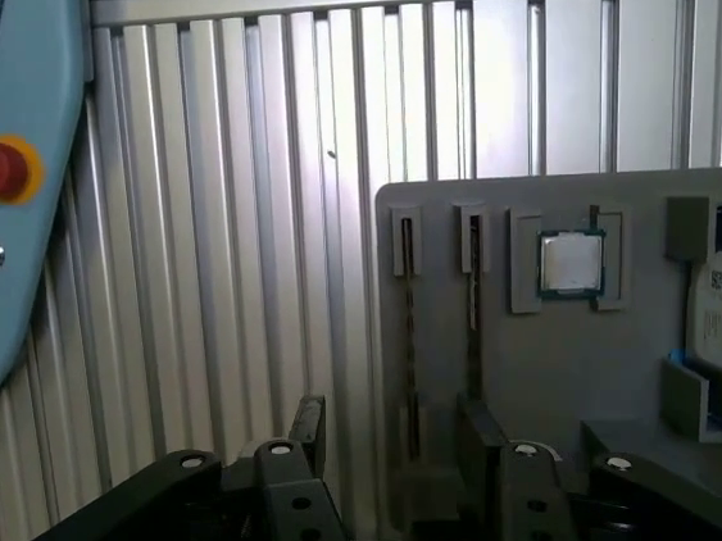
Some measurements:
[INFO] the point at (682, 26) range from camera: 27 centimeters
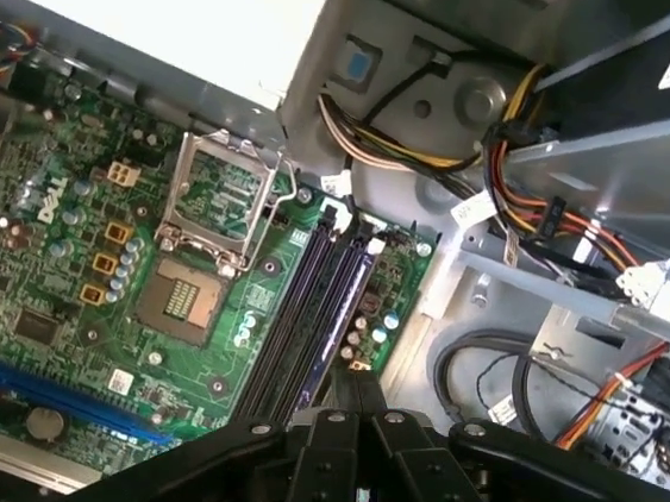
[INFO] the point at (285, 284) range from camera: 26 centimeters
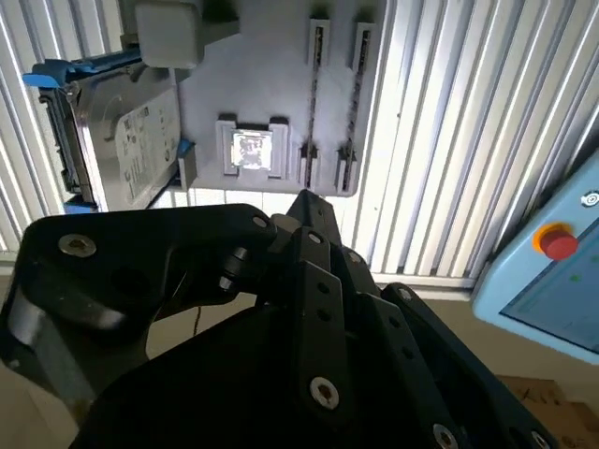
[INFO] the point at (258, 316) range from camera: 8 centimeters
